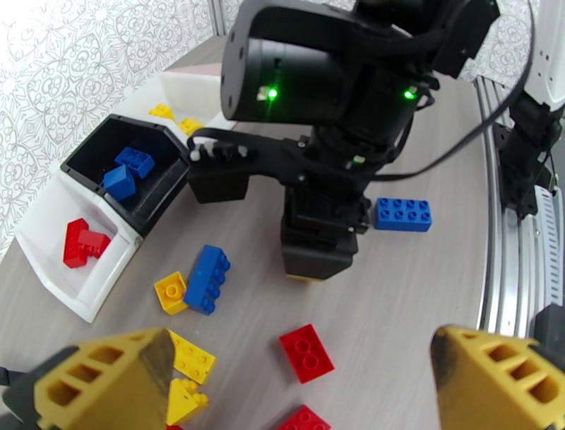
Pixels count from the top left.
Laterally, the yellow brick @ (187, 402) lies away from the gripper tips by 9.5 cm to the left.
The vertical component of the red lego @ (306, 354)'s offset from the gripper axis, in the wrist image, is 13.5 cm down.
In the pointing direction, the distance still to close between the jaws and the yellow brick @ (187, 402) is 3.6 cm.
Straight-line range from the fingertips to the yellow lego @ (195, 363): 19.9 cm.
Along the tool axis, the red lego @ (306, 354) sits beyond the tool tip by 8.7 cm.
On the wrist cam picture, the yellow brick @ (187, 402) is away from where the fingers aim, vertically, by 15.2 cm down.
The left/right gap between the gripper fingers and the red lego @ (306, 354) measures 0.7 cm to the right.
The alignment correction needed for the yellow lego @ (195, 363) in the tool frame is 9.7 cm to the left and 15.4 cm down.
